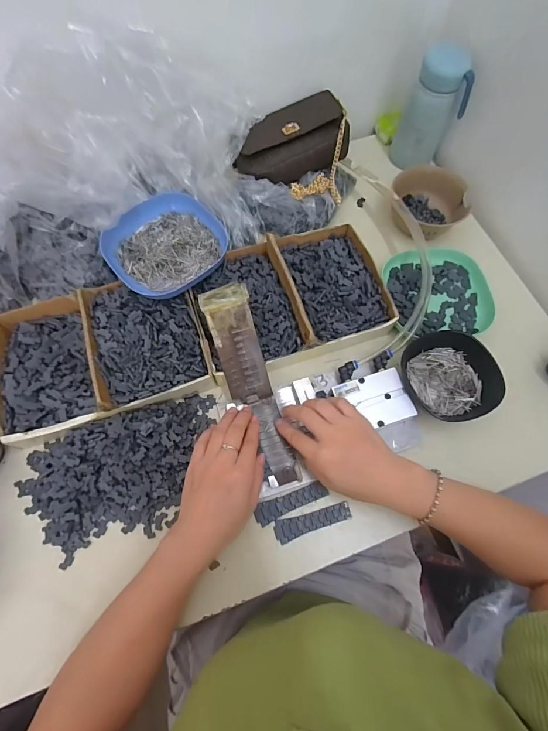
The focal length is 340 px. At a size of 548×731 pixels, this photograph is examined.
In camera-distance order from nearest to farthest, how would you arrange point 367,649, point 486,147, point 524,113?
point 367,649 < point 524,113 < point 486,147

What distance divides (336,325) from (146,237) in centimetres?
27.3

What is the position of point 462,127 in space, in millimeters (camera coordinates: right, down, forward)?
(299, -377, 547)

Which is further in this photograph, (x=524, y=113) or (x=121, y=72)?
(x=524, y=113)

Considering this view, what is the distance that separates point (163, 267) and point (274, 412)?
233 millimetres

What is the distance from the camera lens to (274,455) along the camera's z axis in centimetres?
39.1

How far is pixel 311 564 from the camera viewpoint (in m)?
0.368

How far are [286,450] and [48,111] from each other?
0.481 metres

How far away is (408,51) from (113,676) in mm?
820

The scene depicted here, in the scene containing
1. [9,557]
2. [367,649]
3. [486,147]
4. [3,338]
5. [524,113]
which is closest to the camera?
[367,649]

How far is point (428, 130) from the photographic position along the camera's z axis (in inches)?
20.57

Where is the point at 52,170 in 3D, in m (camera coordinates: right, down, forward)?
(-0.276, -0.243, 0.430)

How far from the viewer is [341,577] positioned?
1.649 ft

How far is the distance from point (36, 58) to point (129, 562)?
0.552m

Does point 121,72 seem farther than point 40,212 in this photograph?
No

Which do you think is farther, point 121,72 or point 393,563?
point 393,563

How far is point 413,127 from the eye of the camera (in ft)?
1.732

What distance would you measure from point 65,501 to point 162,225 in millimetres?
350

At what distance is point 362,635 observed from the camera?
0.923ft

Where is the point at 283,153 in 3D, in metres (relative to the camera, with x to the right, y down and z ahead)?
(0.014, -0.304, 0.493)

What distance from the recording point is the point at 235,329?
0.392m

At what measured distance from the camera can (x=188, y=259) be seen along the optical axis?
447 mm

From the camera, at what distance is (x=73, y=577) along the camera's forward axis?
0.360 metres
